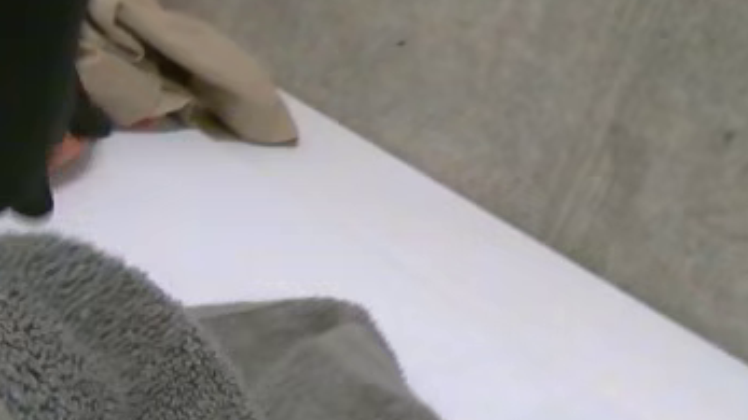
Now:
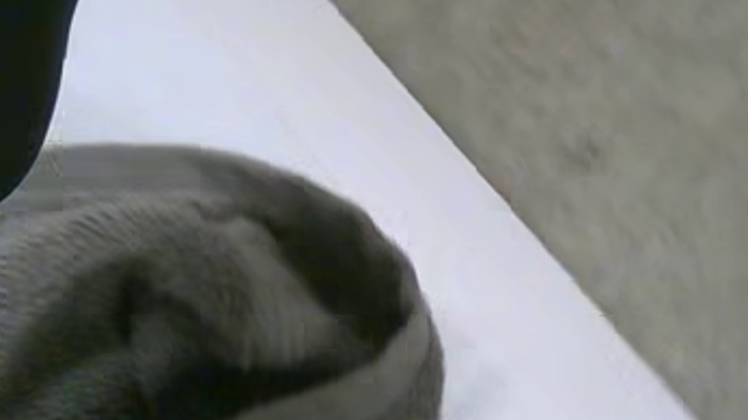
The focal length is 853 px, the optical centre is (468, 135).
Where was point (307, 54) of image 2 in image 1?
[529, 292]
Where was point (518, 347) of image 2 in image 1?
out of view
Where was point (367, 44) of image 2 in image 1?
[567, 258]
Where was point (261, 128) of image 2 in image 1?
[533, 382]
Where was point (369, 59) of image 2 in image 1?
[577, 273]
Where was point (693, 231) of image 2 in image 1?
out of view
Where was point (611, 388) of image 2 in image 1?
out of view
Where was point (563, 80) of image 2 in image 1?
out of view
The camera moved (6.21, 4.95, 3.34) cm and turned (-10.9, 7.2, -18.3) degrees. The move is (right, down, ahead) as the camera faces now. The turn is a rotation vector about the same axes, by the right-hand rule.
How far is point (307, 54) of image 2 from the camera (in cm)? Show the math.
Match in image 1: (529, 292)
Lens distortion: small
With the camera's turn undone = (529, 292) rotated by (10.9, -7.2, 18.3) degrees = (397, 125)
Shift in x = 397 - 307 = 90 px
Pixels from centre = 397 - 468 = -71 px
Depth = (focal length * move right - pixels from centre * move ahead) / shift = (853 * 6.21 - (-71) * 3.34) / 90 = (5297.13 - (-237.14)) / 90 = 5534.27 / 90 = 61.5 cm
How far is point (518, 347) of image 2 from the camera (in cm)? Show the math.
Match in image 1: out of view, so can't triangulate
Depth by eye: about 51.8 cm
